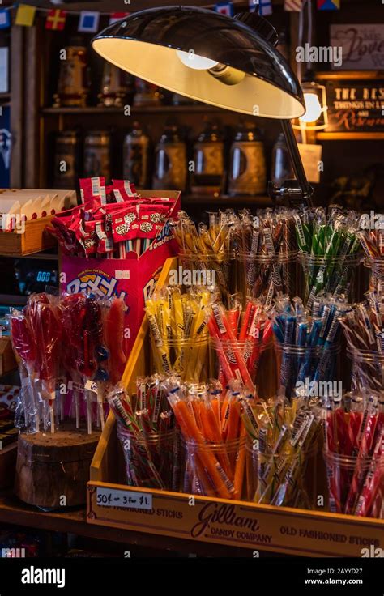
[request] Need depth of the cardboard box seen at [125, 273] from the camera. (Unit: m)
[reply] Around 1.677 m.
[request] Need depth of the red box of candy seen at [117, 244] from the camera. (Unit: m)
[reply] Around 1.709 m.
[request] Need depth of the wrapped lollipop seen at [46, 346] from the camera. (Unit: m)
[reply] Around 1.580 m.
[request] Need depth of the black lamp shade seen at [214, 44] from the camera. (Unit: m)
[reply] Around 1.390 m.
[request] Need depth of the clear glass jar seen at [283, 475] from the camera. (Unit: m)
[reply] Around 1.416 m.
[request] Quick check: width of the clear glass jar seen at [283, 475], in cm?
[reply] I'd put it at 9.3 cm.
